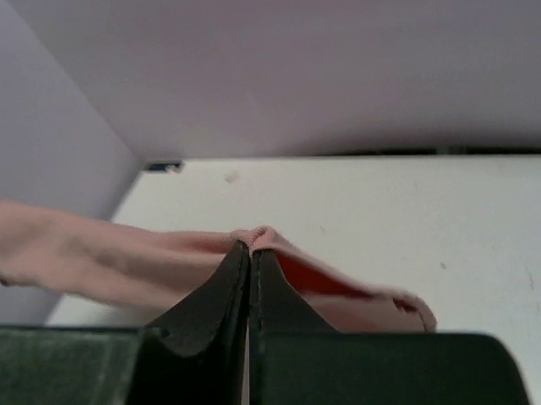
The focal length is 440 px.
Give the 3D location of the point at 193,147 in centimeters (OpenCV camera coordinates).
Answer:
(-17.5, -12.5, 100.3)

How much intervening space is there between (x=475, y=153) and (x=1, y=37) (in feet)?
2.924

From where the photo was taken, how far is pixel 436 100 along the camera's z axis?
0.707 m

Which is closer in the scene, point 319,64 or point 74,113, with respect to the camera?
point 319,64

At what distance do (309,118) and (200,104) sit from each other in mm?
226

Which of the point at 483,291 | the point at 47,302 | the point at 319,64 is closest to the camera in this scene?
the point at 483,291

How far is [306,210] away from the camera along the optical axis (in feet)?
2.611

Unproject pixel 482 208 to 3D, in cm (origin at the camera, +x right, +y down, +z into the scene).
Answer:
(32.4, 0.9, 66.8)

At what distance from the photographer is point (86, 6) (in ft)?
2.546

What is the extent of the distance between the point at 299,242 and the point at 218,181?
271 mm

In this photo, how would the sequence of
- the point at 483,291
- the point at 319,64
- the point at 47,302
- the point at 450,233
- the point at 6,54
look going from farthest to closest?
the point at 47,302, the point at 6,54, the point at 319,64, the point at 450,233, the point at 483,291

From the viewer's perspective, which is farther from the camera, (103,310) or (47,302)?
(47,302)

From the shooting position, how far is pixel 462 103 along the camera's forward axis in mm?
696

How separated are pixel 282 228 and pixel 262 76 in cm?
27.3

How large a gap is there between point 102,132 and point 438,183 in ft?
2.425

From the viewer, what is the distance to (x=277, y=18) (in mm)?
681

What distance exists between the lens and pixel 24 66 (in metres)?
0.852

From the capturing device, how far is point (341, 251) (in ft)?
2.332

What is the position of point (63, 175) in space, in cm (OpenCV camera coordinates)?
(-44.1, -5.7, 93.2)

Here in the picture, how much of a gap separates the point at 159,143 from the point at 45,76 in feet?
0.883

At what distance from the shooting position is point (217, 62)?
0.791m

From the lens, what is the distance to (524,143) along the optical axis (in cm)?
71.7

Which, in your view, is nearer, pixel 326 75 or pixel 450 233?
pixel 450 233
